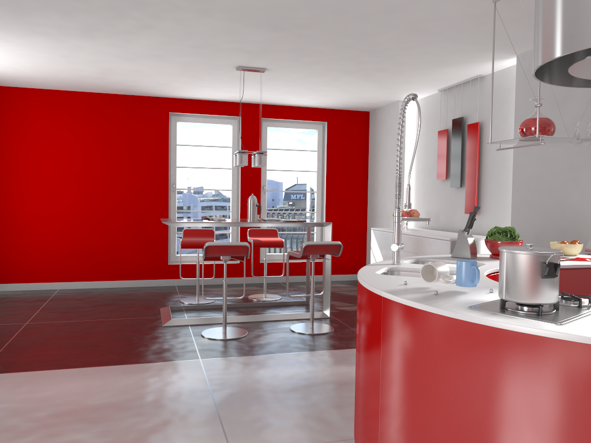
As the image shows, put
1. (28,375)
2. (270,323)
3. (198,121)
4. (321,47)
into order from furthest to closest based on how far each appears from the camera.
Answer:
(198,121) → (270,323) → (321,47) → (28,375)

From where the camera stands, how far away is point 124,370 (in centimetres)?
363

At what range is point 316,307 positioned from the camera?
5.85 metres

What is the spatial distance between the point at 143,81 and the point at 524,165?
4295 mm

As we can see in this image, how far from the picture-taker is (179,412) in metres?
2.94

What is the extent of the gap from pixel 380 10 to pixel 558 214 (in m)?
2.22

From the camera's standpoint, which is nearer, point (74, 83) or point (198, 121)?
point (74, 83)

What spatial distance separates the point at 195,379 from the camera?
136 inches

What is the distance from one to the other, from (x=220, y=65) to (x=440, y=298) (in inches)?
162

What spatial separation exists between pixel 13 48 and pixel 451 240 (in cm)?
453

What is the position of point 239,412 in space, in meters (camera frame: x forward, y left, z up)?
(2.94, 0.32, -1.10)

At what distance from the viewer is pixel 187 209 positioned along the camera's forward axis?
728 cm

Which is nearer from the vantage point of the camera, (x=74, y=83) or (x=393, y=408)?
(x=393, y=408)

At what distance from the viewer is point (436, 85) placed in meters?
6.03

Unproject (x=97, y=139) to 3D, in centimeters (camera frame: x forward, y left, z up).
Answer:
(679, 262, 109)

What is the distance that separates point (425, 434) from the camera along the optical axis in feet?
5.74

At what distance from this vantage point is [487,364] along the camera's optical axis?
1.55 metres

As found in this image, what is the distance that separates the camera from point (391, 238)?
6125 mm

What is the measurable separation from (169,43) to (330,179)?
370cm

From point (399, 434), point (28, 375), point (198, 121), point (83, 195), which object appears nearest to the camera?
point (399, 434)

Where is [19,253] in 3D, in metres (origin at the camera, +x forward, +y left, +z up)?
(6.59, 3.56, -0.41)

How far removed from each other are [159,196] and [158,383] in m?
4.03

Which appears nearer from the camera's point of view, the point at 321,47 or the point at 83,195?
the point at 321,47
